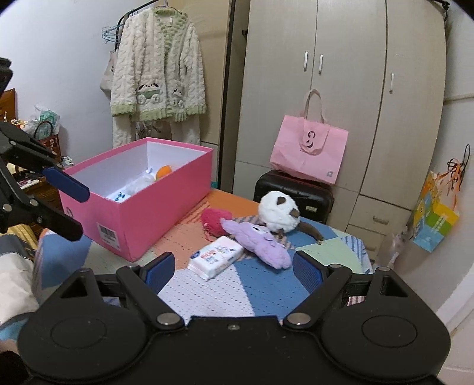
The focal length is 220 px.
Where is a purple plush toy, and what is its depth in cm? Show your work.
Location: (261, 241)
Edges: (249, 251), (264, 231)
Apparent size = sqrt((264 - 249)**2 + (251 - 231)**2) = 25 px
Real size ~ 4.0 cm
Depth = focal length * real size / apparent size = 220 * 4.0 / 25 = 35.2 cm
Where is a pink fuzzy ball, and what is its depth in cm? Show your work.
Location: (212, 221)
Edges: (209, 233), (219, 209)
Apparent size = sqrt((219 - 209)**2 + (233 - 209)**2) = 26 px
Real size ~ 4.9 cm
Depth = focal length * real size / apparent size = 220 * 4.9 / 26 = 41.5 cm
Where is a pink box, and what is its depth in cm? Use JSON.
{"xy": [166, 213], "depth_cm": 37.9}
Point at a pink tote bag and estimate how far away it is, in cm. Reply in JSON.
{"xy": [310, 151], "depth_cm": 92.2}
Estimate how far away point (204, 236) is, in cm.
39.7
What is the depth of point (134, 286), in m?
0.075
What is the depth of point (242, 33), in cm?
109.7
